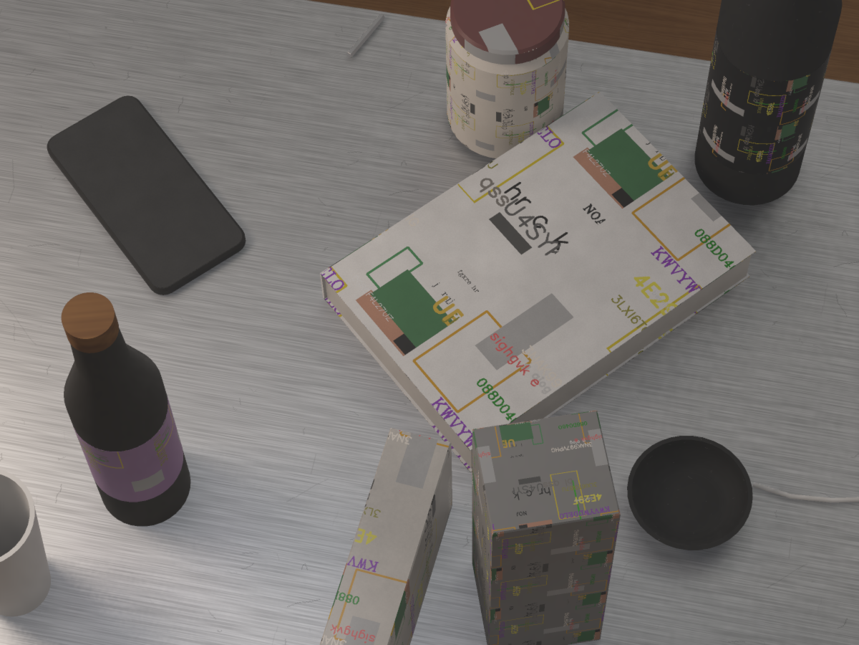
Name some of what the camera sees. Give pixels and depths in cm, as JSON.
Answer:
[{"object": "book", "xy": [536, 275], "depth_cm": 137.3}, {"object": "phone", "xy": [146, 195], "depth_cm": 144.1}]

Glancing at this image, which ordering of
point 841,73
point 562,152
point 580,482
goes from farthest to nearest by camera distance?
point 841,73 → point 562,152 → point 580,482

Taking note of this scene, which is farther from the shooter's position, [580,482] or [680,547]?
[680,547]

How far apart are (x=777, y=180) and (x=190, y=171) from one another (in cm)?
41.7

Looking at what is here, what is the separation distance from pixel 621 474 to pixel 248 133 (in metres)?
0.38

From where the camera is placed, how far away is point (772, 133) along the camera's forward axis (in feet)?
4.46

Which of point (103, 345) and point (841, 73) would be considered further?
point (841, 73)

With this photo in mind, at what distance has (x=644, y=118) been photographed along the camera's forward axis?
58.06 inches

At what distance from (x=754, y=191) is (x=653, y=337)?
133mm

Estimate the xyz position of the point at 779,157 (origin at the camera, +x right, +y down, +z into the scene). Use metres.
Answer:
(0.240, -0.113, 1.387)

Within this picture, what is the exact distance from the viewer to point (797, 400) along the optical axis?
53.63 inches

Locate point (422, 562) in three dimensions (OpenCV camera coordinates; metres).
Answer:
(-0.004, 0.148, 1.248)

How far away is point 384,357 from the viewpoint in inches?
53.85

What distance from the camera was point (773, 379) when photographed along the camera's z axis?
4.496 feet

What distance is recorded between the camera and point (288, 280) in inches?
55.68

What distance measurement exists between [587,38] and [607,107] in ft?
3.23

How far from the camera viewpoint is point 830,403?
4.464ft

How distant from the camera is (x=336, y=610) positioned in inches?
47.01
